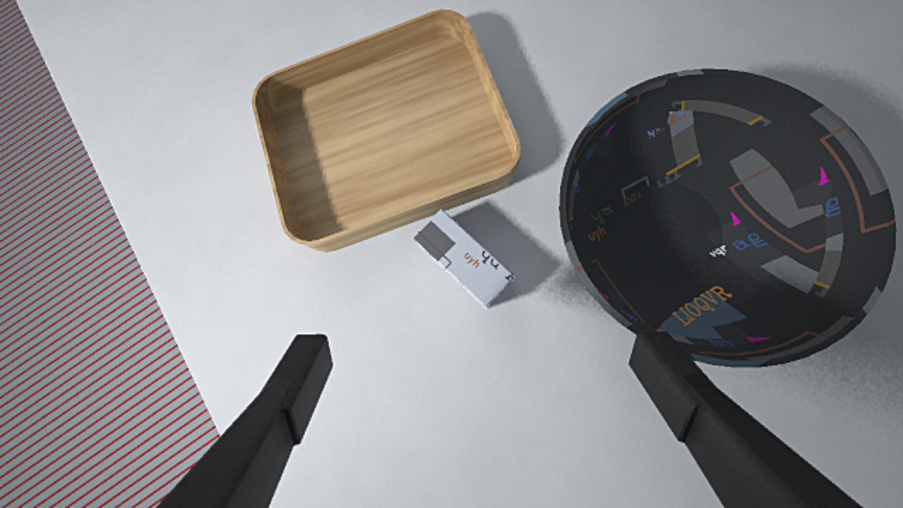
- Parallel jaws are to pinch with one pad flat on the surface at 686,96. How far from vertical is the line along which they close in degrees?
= 61
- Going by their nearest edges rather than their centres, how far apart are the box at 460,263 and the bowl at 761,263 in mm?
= 28
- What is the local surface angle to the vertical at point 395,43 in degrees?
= 0
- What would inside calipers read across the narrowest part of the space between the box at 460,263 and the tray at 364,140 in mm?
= 5
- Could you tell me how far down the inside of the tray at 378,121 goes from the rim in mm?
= 18
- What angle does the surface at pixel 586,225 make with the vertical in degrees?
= 48
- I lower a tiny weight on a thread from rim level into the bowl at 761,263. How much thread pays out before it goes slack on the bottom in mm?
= 40
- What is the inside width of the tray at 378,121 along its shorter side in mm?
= 109
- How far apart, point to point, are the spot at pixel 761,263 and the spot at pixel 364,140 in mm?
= 223
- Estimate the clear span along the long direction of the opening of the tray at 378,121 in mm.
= 133
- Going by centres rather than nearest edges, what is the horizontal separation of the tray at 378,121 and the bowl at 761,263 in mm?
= 169
